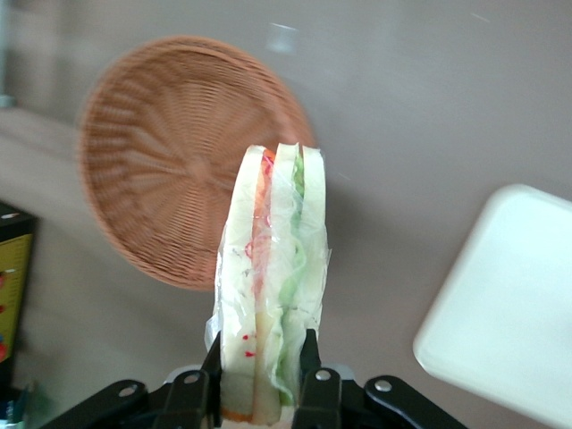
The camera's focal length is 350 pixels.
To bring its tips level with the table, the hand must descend thirty centimetres.
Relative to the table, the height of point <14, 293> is two centimetres.
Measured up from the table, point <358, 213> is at zero centimetres.
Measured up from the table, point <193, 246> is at two centimetres.
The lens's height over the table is forty-four centimetres.
